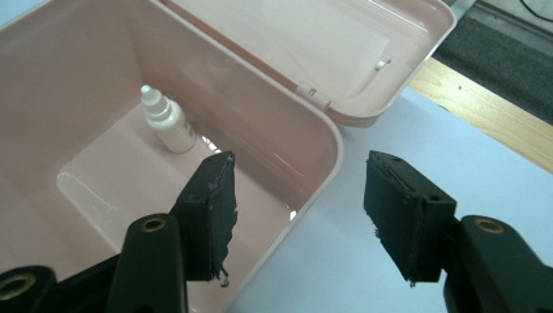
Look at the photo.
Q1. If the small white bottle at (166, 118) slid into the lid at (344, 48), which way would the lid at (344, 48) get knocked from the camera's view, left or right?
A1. right

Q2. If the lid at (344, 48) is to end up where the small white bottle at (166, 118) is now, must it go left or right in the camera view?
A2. left

